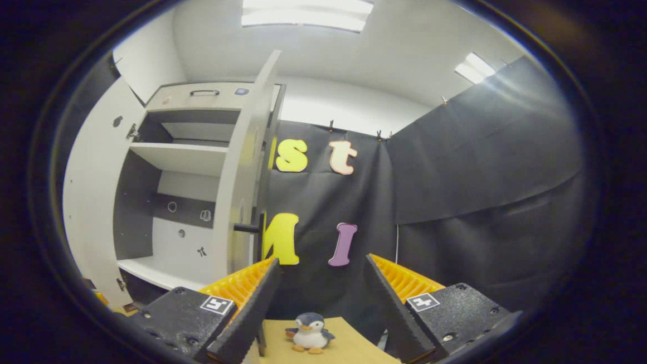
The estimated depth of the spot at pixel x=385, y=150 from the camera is 110.2 cm.
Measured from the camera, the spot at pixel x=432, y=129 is 79.2 cm away.
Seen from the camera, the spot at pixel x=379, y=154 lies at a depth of 108.8 cm.
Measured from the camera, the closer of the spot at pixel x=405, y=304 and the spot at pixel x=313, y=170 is the spot at pixel x=405, y=304.
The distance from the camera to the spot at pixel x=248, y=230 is 16.5 cm.
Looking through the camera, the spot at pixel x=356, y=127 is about 118.7 cm away.
